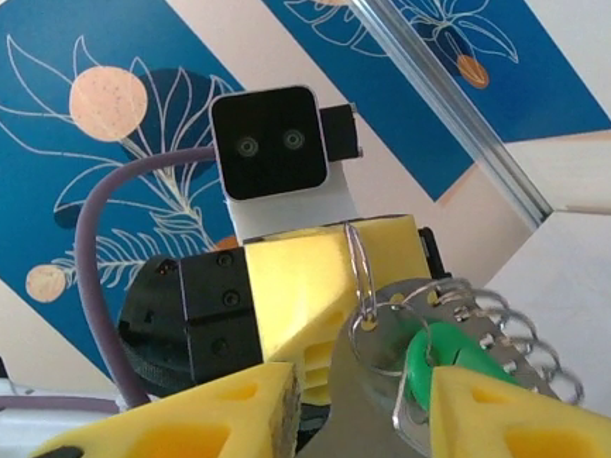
Operator: need distance pixel (x=136, y=234) to pixel (x=306, y=247)
[cm]
Robot: about 70.1 centimetres
Operator: For this image, is pixel (x=421, y=35) less than 110 centimetres away from the camera?
Robot: yes
Operator: I need the actual distance from pixel (x=210, y=437) to pixel (x=370, y=269), not the on-screen one. [cm]
Robot: about 6.4 centimetres
Operator: Distance to pixel (x=203, y=381) exceeds distance to pixel (x=370, y=269) by how much? [cm]
Robot: about 7.1 centimetres
Operator: What's the z-distance of pixel (x=210, y=437) from the camera? [cm]
Robot: about 7.4 centimetres
Operator: Which one is less deep in the scene, pixel (x=136, y=234) or pixel (x=306, y=247)?
Robot: pixel (x=306, y=247)
Operator: Where along the depth axis is pixel (x=261, y=379), counting from the camera? [cm]
Robot: about 8.5 centimetres
